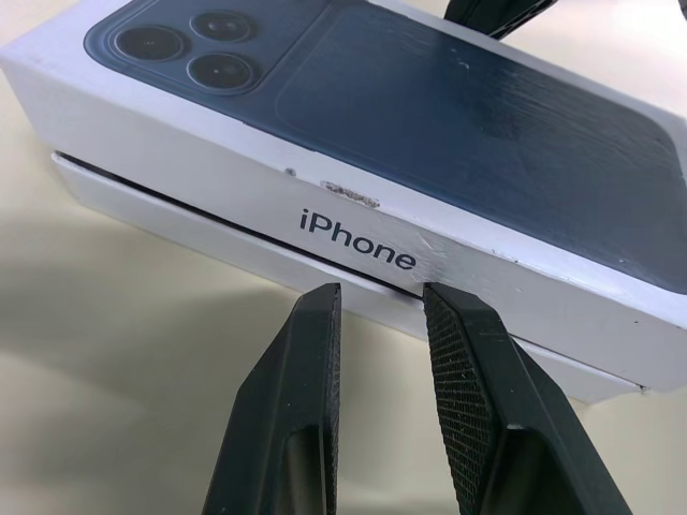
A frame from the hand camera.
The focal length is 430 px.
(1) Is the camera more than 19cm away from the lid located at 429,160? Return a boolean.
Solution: False
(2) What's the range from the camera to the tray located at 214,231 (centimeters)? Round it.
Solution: 11cm.
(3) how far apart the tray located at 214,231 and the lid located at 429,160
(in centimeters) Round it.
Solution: 6cm.
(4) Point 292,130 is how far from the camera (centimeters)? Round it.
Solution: 9cm.
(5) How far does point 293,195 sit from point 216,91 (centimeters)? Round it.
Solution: 3cm.
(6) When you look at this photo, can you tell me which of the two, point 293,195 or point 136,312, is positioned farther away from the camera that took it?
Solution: Point 136,312.
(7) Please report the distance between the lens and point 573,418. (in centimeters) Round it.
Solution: 6cm.
